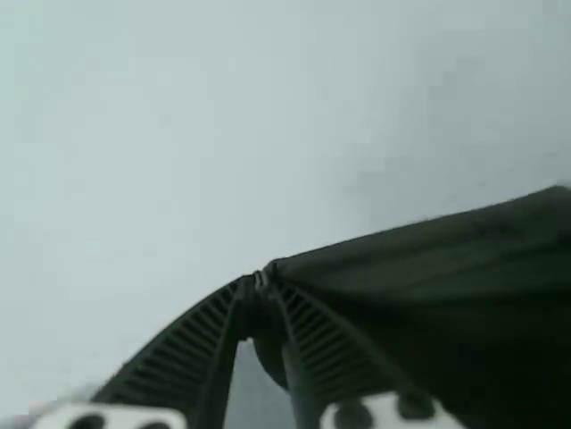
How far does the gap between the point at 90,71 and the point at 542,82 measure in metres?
0.314

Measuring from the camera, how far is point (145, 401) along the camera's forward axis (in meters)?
0.081

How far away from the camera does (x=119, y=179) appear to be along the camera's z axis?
1.012 feet

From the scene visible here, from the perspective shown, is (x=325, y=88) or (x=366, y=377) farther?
(x=325, y=88)

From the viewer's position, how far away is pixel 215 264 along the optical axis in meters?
0.352

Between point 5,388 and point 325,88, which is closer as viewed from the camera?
point 325,88

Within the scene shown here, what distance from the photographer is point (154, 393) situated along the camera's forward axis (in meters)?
0.083

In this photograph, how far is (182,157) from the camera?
0.300 m

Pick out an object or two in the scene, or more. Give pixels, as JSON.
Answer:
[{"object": "dark shirt", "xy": [428, 269]}]

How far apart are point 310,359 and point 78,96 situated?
0.921 feet

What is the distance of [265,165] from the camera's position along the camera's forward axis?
0.991ft

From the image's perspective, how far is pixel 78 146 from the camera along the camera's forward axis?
0.997 ft

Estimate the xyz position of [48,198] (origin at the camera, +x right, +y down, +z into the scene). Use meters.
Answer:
(-0.188, -0.014, 0.323)

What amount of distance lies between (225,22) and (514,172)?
0.235 meters

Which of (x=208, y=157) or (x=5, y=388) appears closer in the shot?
(x=208, y=157)

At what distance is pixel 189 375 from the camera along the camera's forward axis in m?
0.088

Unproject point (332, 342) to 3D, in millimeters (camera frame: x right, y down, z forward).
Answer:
(12, 31, 98)

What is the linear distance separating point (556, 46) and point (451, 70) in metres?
0.067
